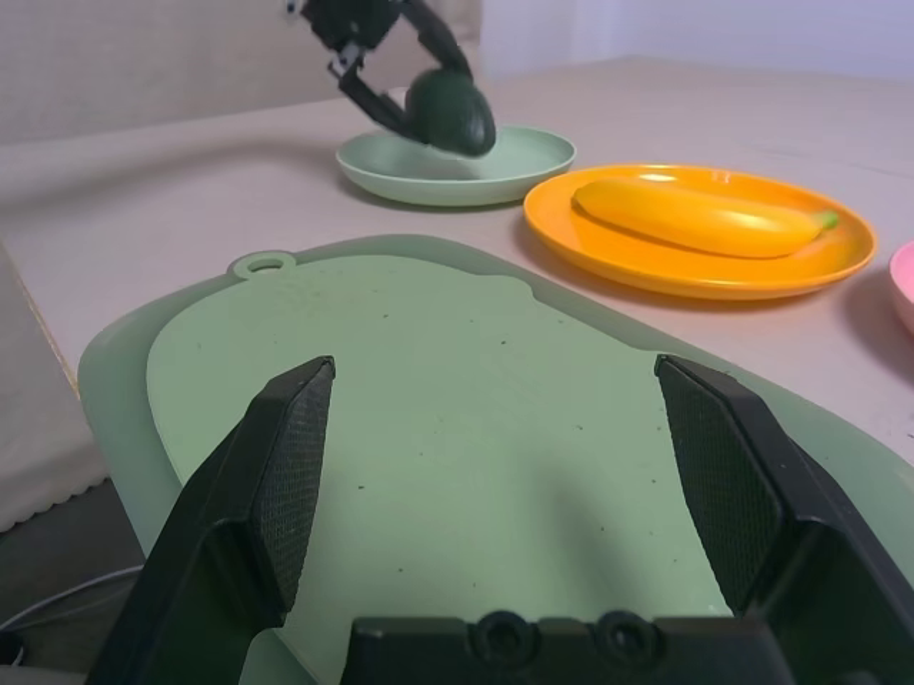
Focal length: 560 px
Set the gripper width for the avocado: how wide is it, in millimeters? 64 mm or so.
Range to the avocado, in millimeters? Roughly 400 mm from the viewpoint.
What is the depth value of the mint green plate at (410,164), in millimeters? The camera is 471 mm from the mint green plate at (410,164).
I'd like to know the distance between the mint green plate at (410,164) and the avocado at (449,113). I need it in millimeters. Roughly 79 mm.
